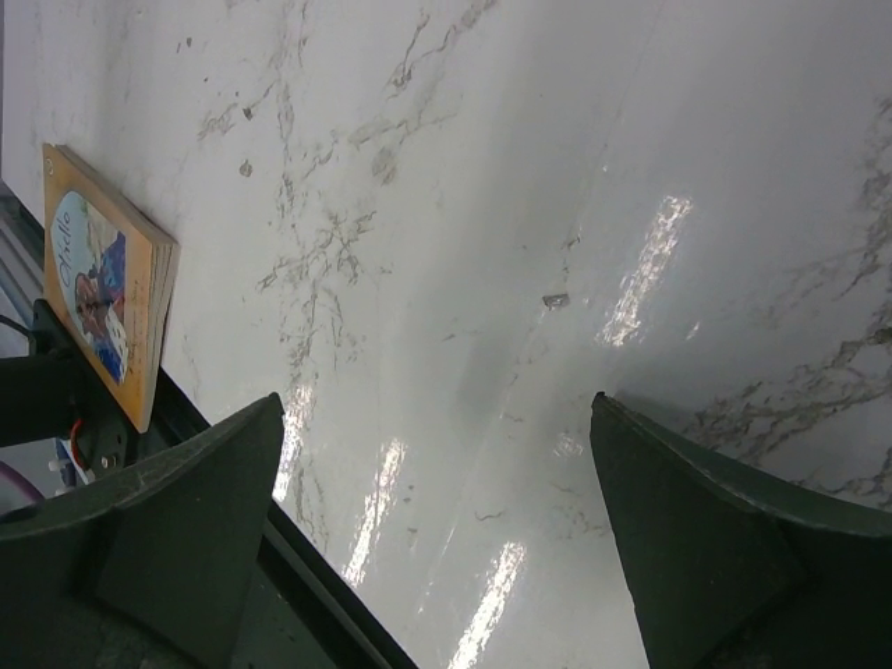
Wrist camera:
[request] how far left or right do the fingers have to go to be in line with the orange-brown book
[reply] left by 0.210 m
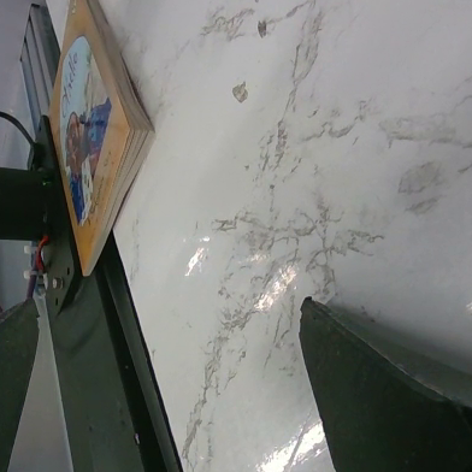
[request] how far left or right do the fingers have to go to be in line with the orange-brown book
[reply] left by 0.048 m
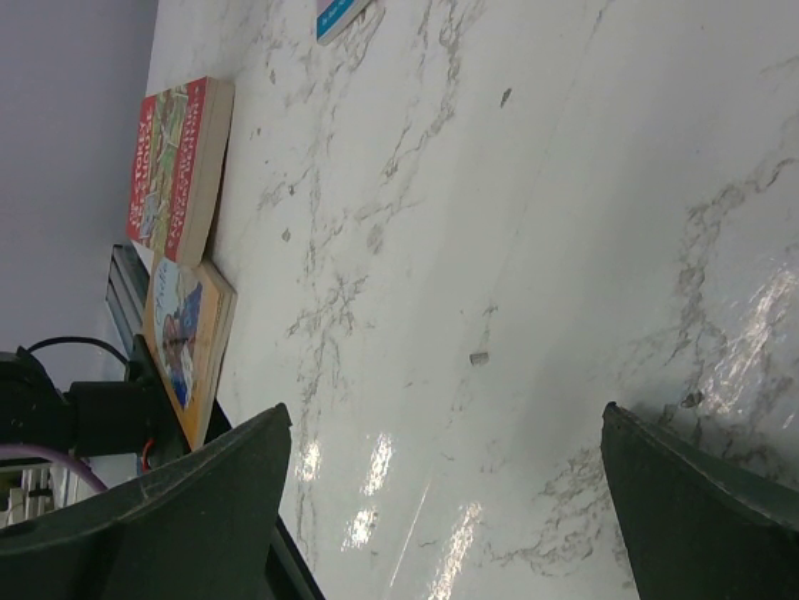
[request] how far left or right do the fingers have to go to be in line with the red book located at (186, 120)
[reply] left by 0.193 m
